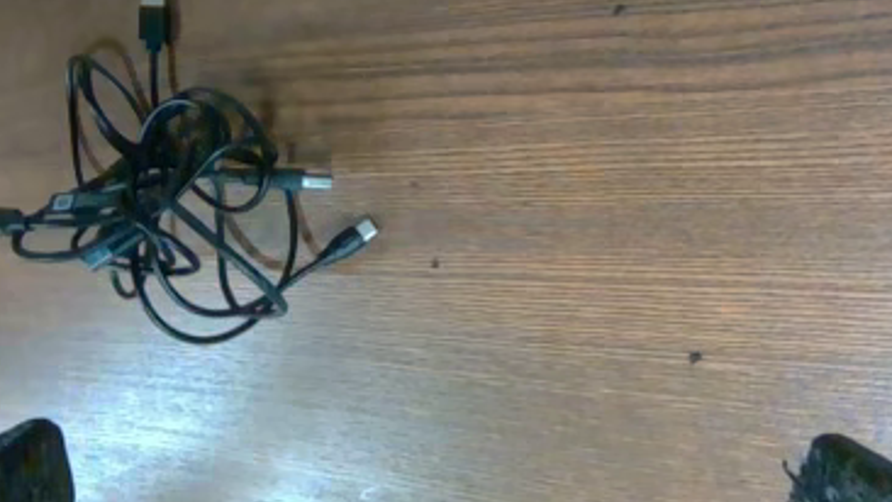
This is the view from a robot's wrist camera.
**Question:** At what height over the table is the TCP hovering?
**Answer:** I'd estimate 0.222m.

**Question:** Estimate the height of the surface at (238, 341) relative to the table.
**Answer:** It's 0.000m up.

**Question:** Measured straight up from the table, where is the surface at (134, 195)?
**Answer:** Its height is 0.055m.

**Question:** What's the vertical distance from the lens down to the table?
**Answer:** The camera is at 0.302m.

